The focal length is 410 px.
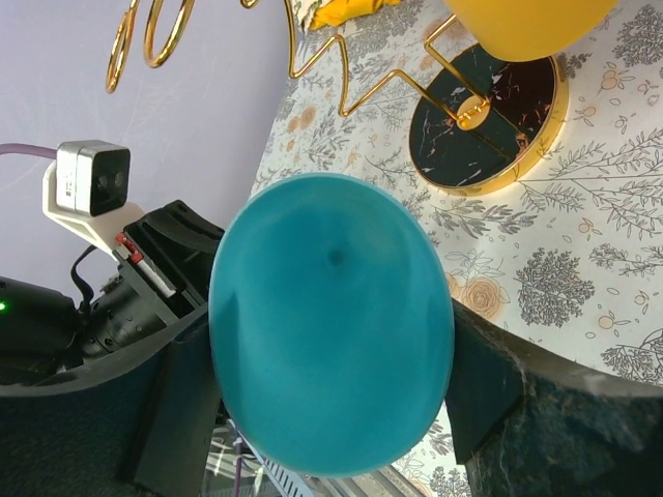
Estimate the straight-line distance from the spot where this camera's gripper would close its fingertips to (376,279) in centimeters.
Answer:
4.1

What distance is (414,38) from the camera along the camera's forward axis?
0.499 metres

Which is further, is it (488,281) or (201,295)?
(488,281)

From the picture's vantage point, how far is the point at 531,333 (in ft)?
1.046

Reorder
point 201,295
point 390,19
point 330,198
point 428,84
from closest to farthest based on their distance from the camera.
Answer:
point 330,198 < point 201,295 < point 428,84 < point 390,19

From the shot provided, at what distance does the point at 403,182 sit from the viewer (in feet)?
1.509

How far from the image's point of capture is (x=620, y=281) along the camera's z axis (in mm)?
282

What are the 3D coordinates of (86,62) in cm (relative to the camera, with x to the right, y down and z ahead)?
(-37.2, -28.5, 59.9)

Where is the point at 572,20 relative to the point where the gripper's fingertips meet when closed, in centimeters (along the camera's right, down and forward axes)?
(11.3, -12.9, 4.1)

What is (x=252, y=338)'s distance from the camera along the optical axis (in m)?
0.110

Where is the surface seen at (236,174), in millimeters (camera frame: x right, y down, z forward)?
(-190, -152, 781)

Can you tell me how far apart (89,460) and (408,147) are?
1.472 feet

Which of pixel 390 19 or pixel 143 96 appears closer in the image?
pixel 390 19

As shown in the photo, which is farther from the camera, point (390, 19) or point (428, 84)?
point (390, 19)

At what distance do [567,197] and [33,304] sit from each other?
15.15 inches

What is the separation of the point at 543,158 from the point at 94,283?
68.6 centimetres

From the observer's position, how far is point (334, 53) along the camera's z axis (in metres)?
0.632

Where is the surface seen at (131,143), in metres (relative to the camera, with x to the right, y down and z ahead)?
(-0.335, -0.181, 0.661)

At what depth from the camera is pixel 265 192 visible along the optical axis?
10.9 cm

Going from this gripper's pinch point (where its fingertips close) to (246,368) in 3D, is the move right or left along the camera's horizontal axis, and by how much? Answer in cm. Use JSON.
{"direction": "left", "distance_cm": 2.3}

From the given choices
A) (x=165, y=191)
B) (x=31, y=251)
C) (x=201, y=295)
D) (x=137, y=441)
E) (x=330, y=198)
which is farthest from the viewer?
(x=165, y=191)

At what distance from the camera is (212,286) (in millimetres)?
110

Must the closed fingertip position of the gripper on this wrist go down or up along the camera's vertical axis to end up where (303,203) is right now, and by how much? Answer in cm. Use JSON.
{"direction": "up", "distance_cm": 3.2}

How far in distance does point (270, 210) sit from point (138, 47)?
2.224 ft

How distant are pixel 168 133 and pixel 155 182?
0.288 ft

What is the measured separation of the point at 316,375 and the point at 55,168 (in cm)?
23.1

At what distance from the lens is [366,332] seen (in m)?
0.111
